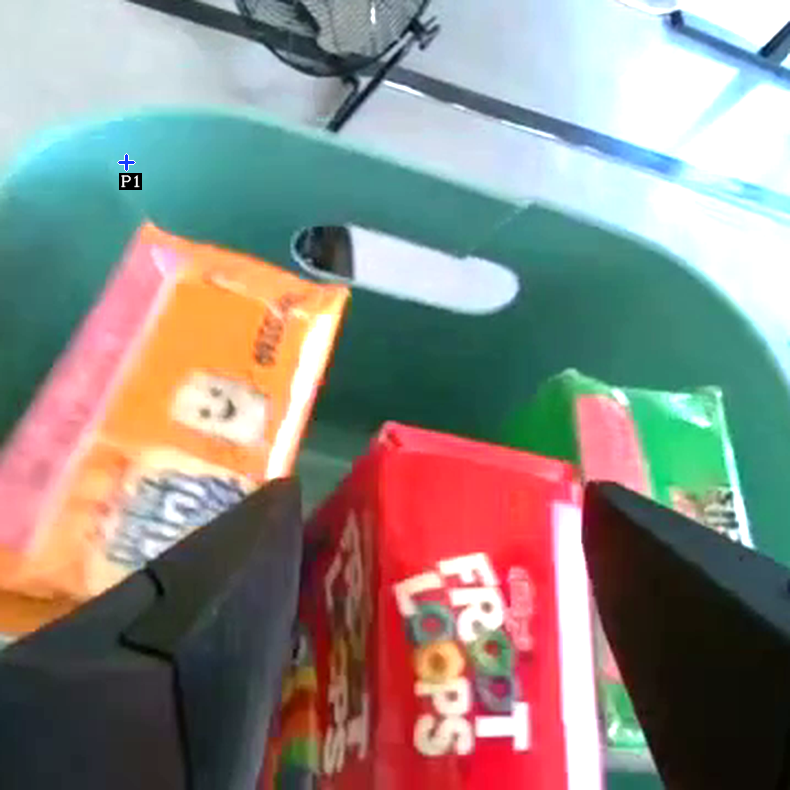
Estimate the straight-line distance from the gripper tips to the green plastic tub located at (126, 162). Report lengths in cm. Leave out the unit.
9.5

